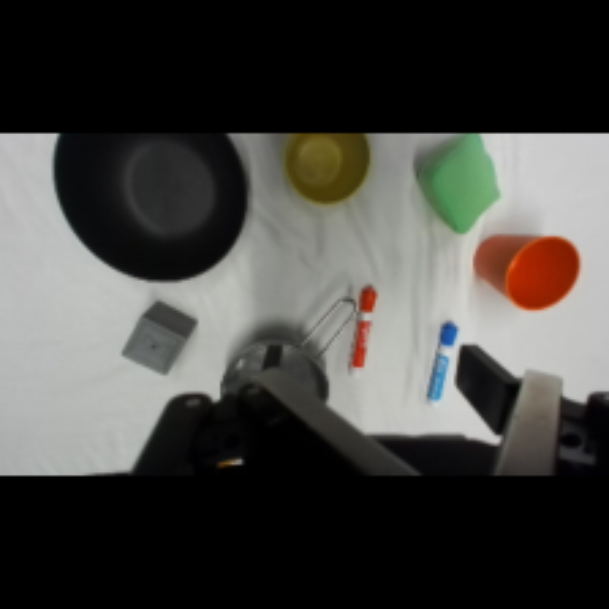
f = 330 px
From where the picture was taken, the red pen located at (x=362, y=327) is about 42.3 centimetres away.
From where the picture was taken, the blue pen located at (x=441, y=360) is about 44.7 centimetres away.
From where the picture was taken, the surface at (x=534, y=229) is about 41.0 centimetres away.
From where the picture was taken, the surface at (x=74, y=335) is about 41.3 centimetres away.
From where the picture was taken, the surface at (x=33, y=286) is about 38.9 centimetres away.
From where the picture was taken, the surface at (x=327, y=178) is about 36.9 centimetres away.
